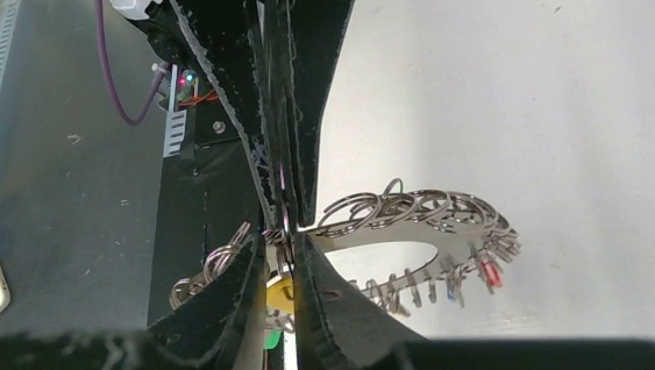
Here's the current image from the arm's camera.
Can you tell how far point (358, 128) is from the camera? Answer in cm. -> 49.3
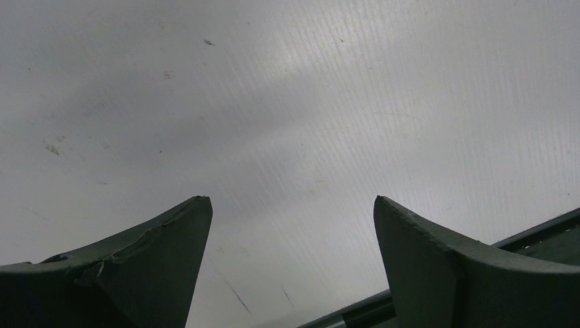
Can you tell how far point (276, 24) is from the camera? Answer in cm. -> 19.2
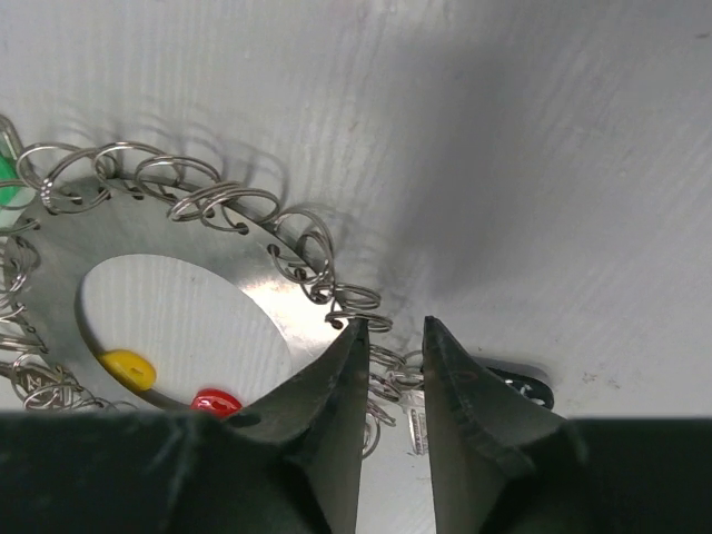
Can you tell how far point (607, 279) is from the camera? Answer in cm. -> 13.8
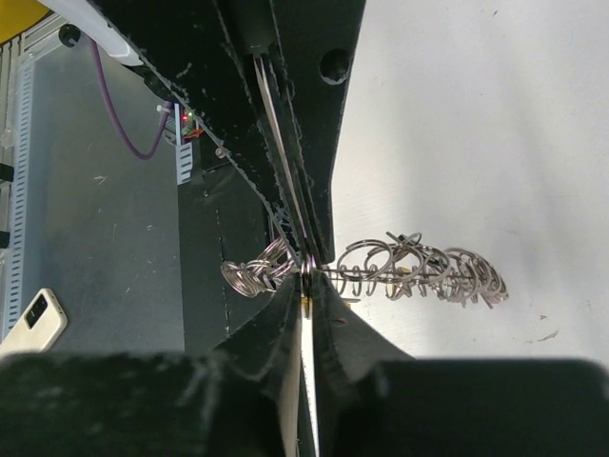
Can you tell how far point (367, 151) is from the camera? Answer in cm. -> 44.9
